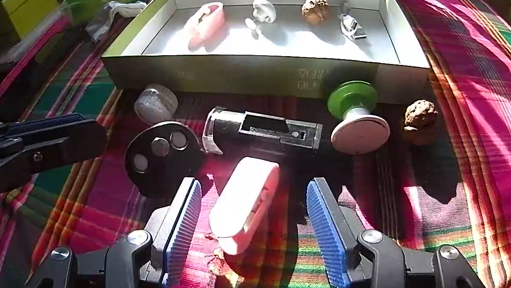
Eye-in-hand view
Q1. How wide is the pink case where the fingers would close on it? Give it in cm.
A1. 2.4 centimetres.

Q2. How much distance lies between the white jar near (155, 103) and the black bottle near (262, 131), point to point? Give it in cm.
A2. 7.3 centimetres.

